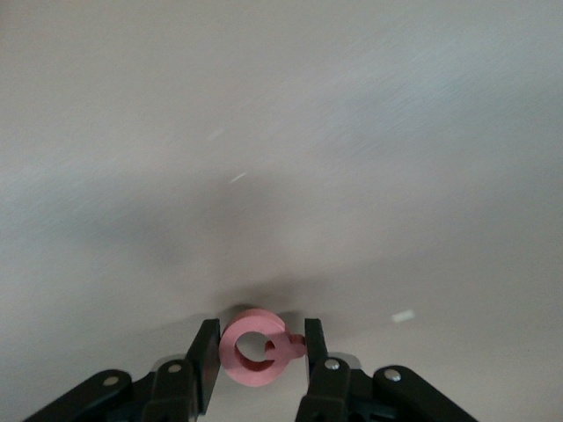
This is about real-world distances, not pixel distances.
Between the spot at 44,168 and the spot at 482,244, the distance is 0.213 metres.
Relative to the camera, the spot at 482,244 sits at a depth of 0.170 metres.
The spot at 108,212 has a depth from the camera of 0.158 metres.
Seen from the camera, the spot at 44,168 lies at a depth of 0.154 metres.
Measured from the camera, the spot at 308,227 is 0.164 metres away.
In the real scene, the spot at 401,207 and the spot at 108,212 are separated by 0.139 metres, point to point.
From the viewpoint of this photo, the spot at 424,315 is 0.173 metres away.
As the crow flies, the spot at 308,227 to the spot at 10,246 is 0.140 metres.
